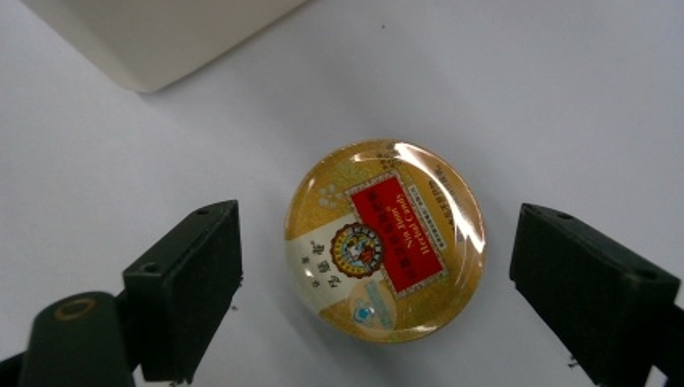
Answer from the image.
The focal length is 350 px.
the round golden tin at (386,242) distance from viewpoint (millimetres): 122
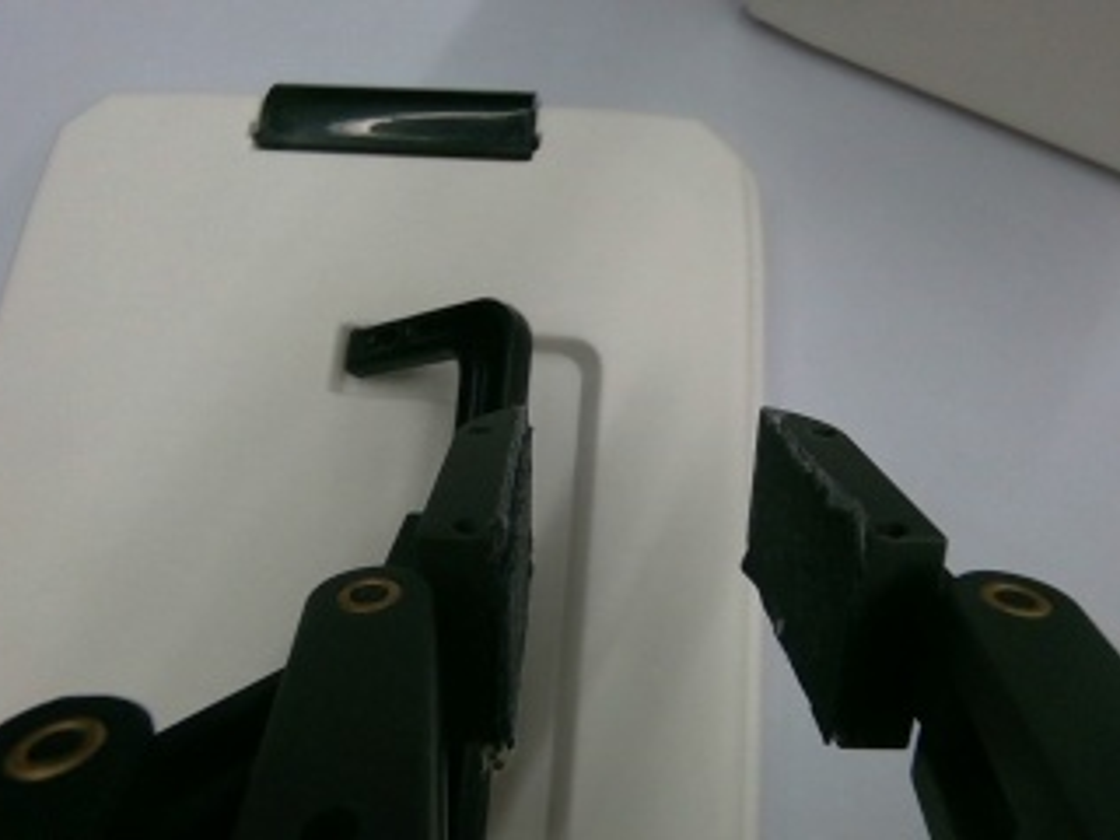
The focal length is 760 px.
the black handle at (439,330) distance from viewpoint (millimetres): 156
